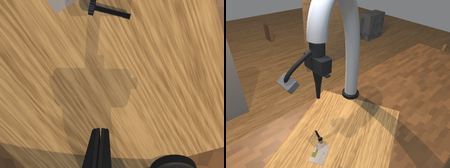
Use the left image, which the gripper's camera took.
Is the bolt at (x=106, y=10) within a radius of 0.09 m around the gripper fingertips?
no
